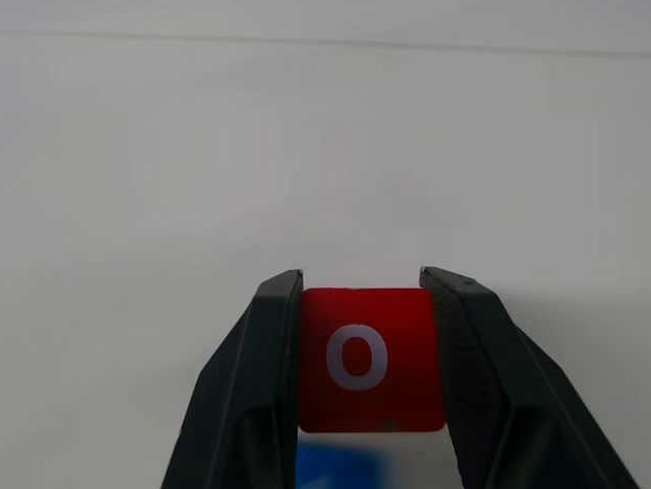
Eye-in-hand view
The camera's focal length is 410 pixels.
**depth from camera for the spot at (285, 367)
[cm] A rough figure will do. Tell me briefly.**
Along the camera's viewing axis, the spot at (285, 367) is 6 centimetres out.

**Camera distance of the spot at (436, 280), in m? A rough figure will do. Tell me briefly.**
The estimated depth of the spot at (436, 280) from the camera is 0.09 metres.

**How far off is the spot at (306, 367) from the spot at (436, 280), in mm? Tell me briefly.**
The distance separating the spot at (436, 280) and the spot at (306, 367) is roughly 33 millimetres.

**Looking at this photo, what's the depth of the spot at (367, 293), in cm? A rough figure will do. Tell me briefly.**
In this image, the depth of the spot at (367, 293) is roughly 9 centimetres.

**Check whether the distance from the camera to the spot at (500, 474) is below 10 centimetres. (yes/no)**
Yes

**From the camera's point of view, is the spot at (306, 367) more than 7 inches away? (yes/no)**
No

